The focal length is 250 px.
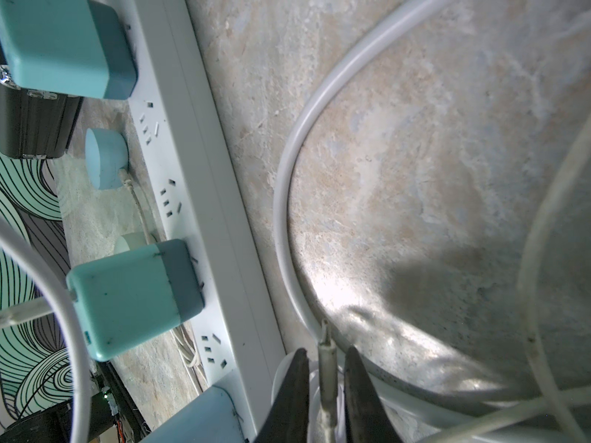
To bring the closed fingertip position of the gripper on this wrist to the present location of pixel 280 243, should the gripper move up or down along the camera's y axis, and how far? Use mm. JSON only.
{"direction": "up", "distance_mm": 39}

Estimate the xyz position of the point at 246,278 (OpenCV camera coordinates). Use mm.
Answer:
(-26, 30, 144)

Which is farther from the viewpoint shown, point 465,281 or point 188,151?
point 188,151

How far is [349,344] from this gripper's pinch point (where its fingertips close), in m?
0.03

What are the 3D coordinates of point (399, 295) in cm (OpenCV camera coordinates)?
(4.4, 2.9, 10.1)

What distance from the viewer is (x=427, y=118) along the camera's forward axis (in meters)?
0.08

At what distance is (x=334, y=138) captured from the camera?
0.11 m

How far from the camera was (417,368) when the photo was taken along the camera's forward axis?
0.329 ft

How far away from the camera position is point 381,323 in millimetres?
108

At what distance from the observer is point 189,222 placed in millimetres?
139

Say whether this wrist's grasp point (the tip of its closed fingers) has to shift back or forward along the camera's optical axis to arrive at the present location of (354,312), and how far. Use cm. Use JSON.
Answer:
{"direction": "forward", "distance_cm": 2.2}

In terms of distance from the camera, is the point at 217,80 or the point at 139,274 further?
the point at 217,80

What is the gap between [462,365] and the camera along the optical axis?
0.09 metres

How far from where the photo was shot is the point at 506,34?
0.07 m

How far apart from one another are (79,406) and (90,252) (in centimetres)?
46.4

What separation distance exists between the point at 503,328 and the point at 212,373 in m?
0.15

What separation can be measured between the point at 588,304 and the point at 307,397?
0.09 m

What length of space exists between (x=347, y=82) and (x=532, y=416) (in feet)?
0.42

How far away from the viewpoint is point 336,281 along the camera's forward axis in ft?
0.40

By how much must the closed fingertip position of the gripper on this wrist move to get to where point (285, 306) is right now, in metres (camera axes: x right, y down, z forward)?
(-0.016, -0.003, 0.053)

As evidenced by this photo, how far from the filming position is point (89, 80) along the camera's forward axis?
0.452 feet

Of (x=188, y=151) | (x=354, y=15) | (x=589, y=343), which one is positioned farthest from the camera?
(x=188, y=151)

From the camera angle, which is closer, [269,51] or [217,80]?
[269,51]

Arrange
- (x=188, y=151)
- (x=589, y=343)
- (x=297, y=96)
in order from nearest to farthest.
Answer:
(x=589, y=343)
(x=297, y=96)
(x=188, y=151)

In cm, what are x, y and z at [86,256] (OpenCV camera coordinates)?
(-37.6, 5.9, 49.5)

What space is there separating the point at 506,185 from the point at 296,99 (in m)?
0.09

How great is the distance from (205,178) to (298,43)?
0.258 feet
